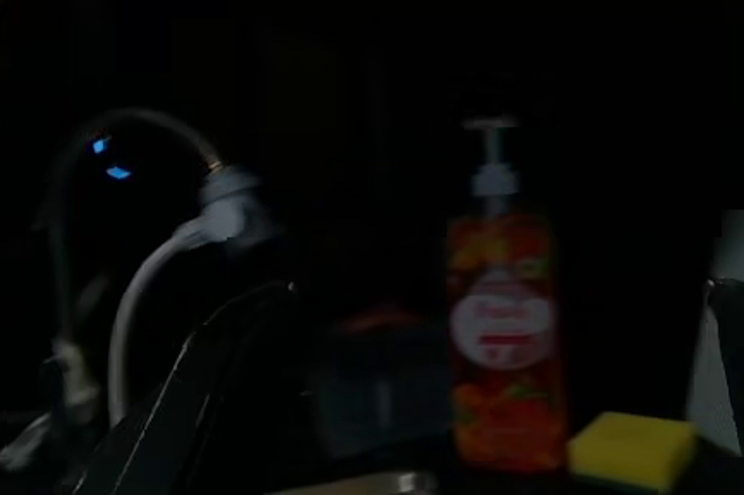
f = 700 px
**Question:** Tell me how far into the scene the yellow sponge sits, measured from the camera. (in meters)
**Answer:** The yellow sponge sits about 0.486 m away.

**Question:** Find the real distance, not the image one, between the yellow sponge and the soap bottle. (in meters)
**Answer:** Around 0.117 m.

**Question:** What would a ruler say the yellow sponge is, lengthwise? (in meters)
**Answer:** Best guess, 0.089 m.

